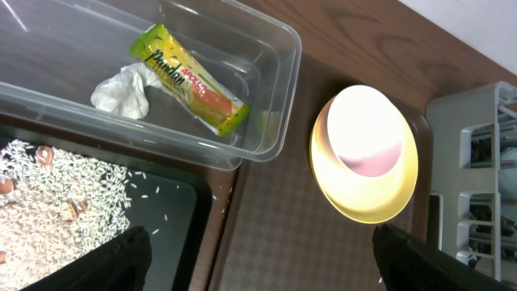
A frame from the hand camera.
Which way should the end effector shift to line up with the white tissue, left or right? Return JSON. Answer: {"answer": "left"}
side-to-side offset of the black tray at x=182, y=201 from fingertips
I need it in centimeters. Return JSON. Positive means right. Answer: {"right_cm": -8.6}
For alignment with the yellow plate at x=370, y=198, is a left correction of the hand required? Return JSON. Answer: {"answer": false}
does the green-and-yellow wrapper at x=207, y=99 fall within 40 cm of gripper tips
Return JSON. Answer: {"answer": true}
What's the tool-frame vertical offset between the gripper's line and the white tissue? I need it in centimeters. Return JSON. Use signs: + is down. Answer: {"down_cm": -0.4}
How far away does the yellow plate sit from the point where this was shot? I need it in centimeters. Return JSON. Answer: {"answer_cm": 37.3}
